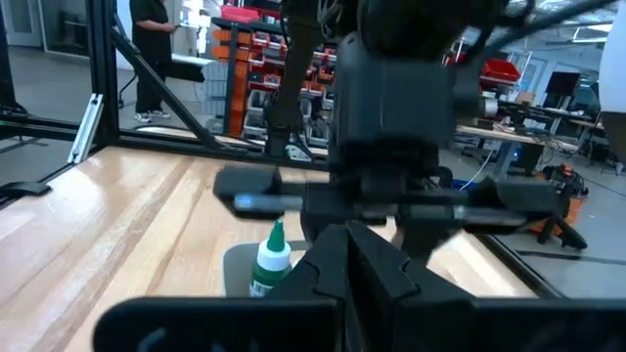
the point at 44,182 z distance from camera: 0.488 m
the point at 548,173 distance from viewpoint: 2.485 m
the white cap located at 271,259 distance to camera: 0.263 m
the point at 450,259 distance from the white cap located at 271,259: 0.338 m
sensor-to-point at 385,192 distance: 0.168 m
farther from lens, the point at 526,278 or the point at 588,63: the point at 588,63
